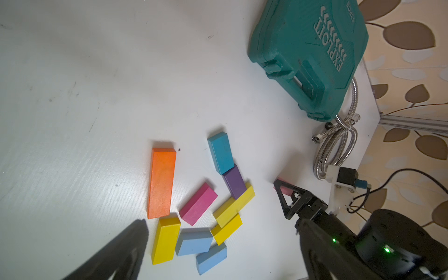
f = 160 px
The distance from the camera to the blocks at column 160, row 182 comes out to 8.1 in.
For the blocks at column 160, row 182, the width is 1.2 in.
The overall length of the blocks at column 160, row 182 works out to 3.7 in.
